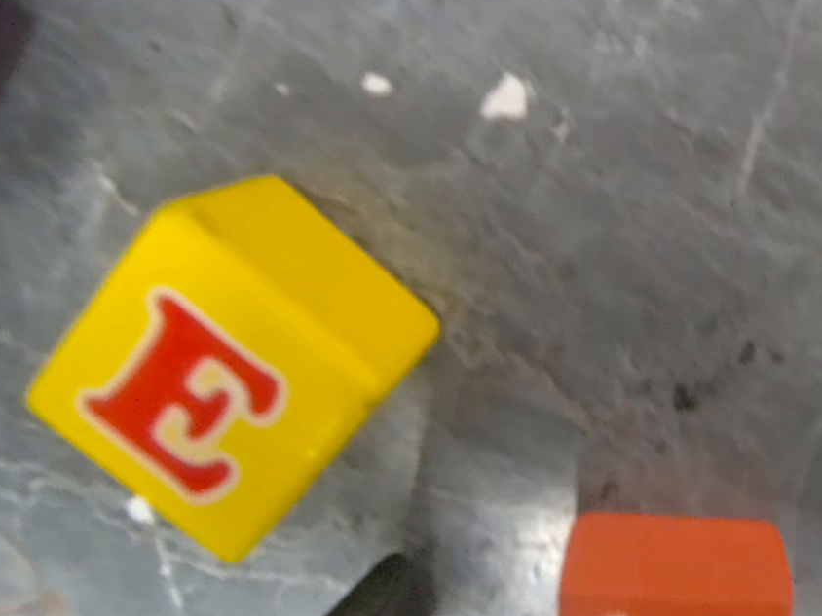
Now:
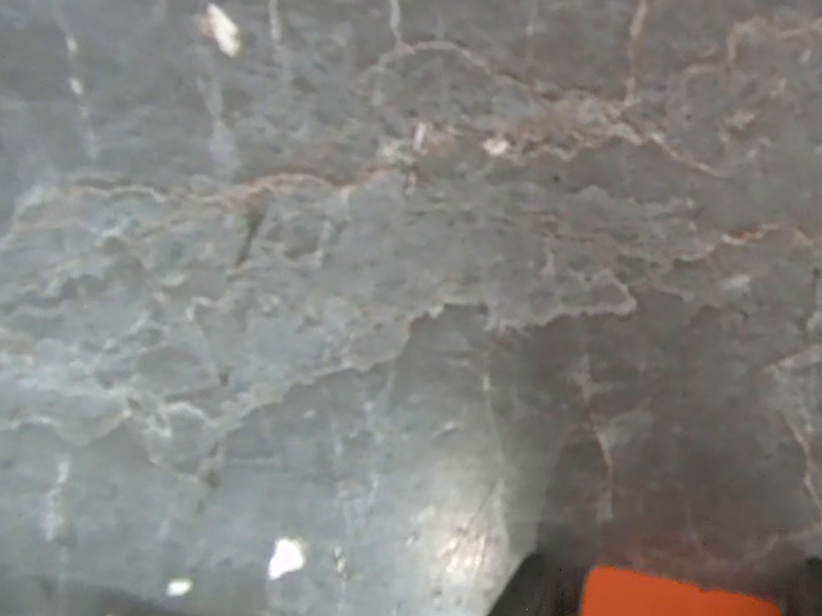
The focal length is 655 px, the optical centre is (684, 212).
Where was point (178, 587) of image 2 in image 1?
[376, 83]
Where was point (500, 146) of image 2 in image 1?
out of view
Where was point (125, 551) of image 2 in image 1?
[335, 15]
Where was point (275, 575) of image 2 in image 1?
[487, 113]
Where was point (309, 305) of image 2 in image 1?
out of view
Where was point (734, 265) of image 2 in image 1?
out of view
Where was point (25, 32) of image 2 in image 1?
out of view
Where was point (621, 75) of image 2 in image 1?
out of view
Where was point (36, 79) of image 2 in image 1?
out of view
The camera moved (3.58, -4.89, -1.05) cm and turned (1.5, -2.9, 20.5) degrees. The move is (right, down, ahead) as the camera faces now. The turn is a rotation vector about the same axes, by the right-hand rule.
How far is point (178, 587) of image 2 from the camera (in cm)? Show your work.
Same point in image 1: (376, 83)
Lens distortion: small, but non-square pixels can throw off triangulation
Estimated depth ≈ 9.2 cm
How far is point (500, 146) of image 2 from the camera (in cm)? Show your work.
Same point in image 1: out of view, so can't triangulate
Estimated depth ≈ 8.3 cm
